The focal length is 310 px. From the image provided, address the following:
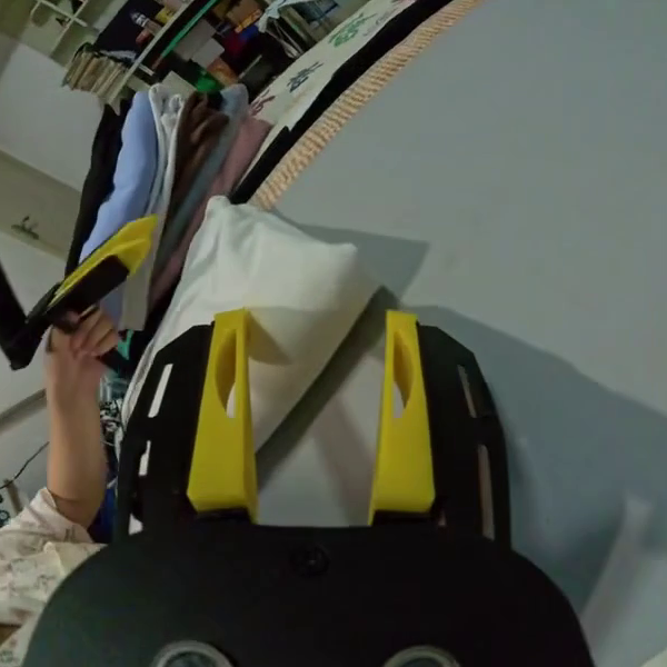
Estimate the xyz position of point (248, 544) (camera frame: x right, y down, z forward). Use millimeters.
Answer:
(-14, 37, 47)

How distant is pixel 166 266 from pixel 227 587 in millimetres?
578

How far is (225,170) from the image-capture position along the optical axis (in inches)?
20.91

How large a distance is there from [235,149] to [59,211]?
3.687 metres

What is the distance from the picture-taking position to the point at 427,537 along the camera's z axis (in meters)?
0.050

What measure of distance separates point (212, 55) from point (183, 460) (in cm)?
381.4

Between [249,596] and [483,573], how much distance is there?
4.1 centimetres

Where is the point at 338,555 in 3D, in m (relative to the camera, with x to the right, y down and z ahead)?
(0.002, 0.039, 0.047)

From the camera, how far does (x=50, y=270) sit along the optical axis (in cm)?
212.4

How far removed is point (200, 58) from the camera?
2.263 metres

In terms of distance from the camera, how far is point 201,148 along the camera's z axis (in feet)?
1.636

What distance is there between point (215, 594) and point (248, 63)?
3991mm

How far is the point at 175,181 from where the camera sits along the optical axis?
0.490m

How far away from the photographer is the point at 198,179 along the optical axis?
514 millimetres

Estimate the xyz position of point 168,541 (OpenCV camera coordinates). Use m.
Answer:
(-0.029, 0.039, 0.045)

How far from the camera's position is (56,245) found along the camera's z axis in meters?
2.314

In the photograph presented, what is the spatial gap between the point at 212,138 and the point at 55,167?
4.103m

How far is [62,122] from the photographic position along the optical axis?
222.6 cm
